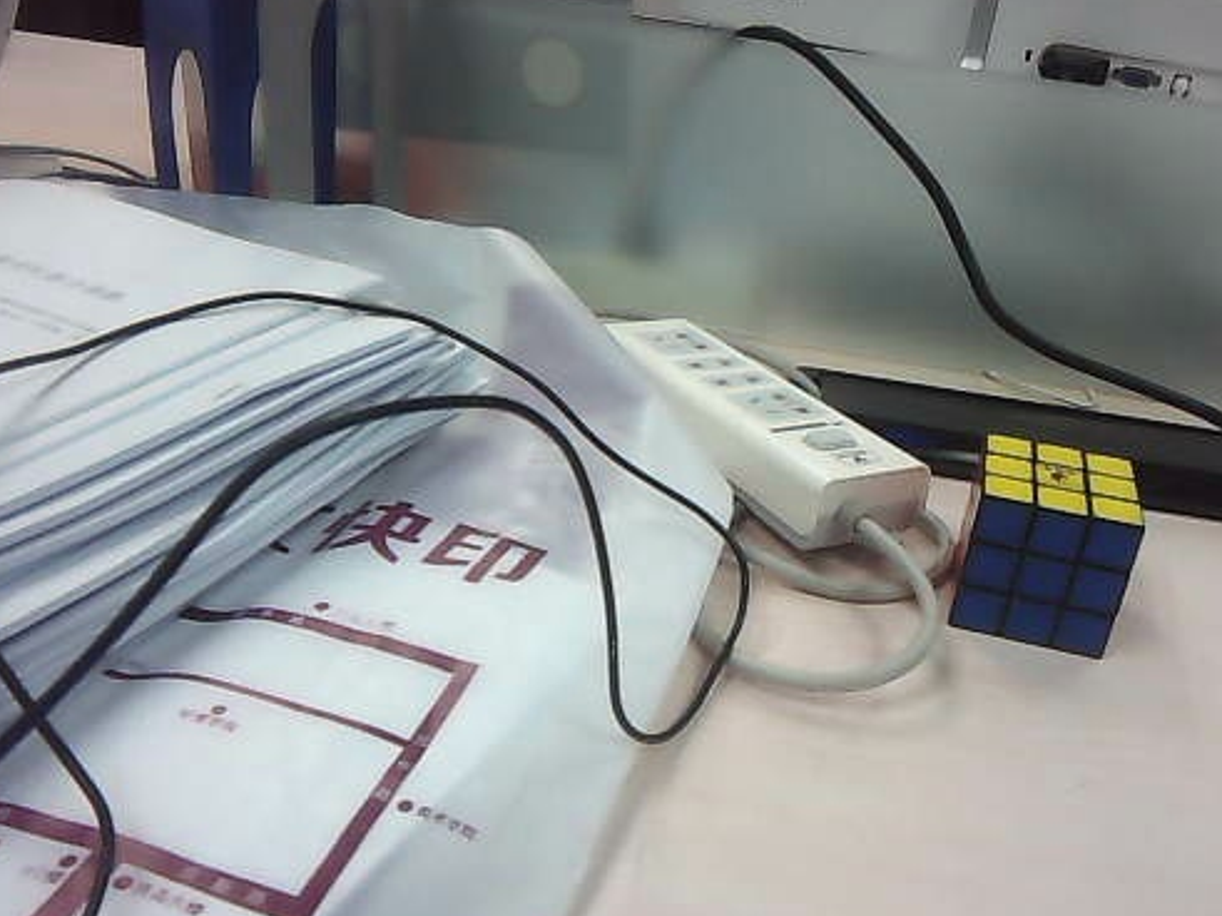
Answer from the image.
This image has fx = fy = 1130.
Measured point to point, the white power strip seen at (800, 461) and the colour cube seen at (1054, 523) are 3.9 inches apart.
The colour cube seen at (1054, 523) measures 2.3 inches across.
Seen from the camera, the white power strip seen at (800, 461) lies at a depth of 17.4 inches.
